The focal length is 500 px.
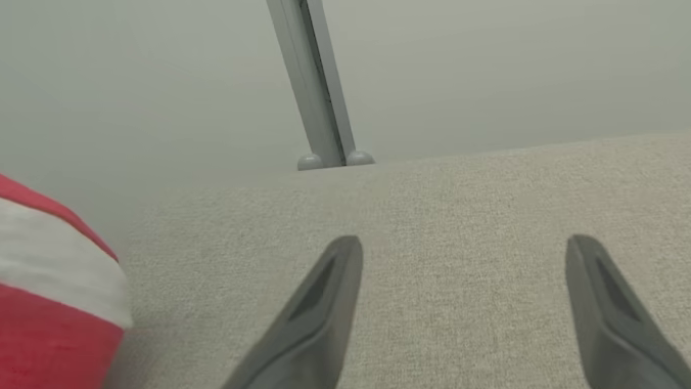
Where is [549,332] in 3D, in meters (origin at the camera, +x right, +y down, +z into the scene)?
(0.087, 0.060, 0.206)

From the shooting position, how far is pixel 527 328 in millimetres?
211

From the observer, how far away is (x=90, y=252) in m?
0.220

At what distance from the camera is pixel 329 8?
65.4 cm

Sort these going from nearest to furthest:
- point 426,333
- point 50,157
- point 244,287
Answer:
point 426,333
point 244,287
point 50,157

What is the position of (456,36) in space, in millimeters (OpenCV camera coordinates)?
(141, -203, 638)

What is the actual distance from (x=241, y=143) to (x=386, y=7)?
293 mm

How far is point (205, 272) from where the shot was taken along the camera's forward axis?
0.307 meters

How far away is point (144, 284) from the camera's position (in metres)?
0.311

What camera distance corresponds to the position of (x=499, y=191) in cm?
32.8

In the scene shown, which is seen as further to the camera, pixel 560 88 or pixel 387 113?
pixel 387 113

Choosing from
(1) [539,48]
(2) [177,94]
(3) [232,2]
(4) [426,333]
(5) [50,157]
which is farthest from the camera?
(5) [50,157]

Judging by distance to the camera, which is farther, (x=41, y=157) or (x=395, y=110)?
(x=41, y=157)

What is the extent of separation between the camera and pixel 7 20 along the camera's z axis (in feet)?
2.443

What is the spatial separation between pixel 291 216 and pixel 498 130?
0.435 metres

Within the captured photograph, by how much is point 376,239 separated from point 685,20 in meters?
0.546

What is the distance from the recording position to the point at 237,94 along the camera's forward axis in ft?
2.445

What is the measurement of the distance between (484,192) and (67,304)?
0.759 ft

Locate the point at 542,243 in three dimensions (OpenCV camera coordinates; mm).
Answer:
(106, 27, 262)

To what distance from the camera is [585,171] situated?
33.1cm

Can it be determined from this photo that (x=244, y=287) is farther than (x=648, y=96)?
No

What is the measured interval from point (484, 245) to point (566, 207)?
65mm

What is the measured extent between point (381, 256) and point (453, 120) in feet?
1.491
